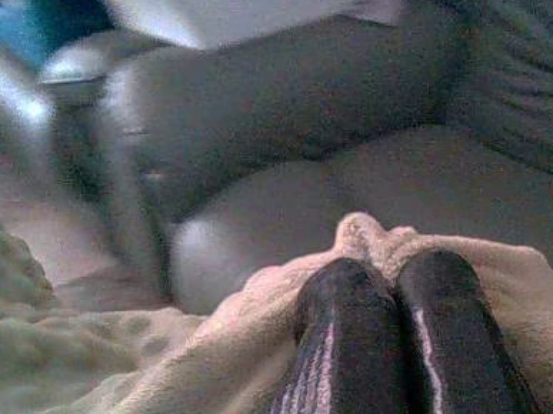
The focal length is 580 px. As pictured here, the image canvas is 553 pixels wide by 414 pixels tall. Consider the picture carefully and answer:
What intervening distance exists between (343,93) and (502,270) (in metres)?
0.801

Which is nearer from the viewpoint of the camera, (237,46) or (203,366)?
(203,366)

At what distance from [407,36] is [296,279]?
36.52 inches

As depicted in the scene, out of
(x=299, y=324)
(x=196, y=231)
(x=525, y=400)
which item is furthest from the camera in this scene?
(x=196, y=231)

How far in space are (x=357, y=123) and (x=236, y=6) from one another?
245mm

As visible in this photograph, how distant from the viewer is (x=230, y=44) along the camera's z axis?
0.883m

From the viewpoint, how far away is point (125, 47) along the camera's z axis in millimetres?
933

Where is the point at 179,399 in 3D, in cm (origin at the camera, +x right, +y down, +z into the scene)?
(-1.5, 3.0, 9.1)

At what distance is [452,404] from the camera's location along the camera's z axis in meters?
0.060

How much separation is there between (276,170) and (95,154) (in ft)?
1.435

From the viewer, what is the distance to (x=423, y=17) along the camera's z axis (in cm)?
99.2

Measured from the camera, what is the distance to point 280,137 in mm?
841

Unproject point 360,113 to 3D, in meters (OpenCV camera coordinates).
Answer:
(0.132, -0.145, 0.908)

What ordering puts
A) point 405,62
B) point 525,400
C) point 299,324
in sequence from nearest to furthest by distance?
point 525,400 → point 299,324 → point 405,62

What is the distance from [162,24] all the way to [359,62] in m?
0.298

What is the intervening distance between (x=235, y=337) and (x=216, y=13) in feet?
2.679

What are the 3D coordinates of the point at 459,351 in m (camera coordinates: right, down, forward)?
(0.021, 0.017, 0.066)

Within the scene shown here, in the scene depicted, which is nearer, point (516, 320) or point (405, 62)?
point (516, 320)

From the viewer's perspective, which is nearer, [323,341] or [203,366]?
[323,341]

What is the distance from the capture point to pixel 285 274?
113 millimetres

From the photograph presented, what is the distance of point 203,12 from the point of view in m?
0.844

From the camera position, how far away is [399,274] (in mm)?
90

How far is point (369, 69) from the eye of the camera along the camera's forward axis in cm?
91.2
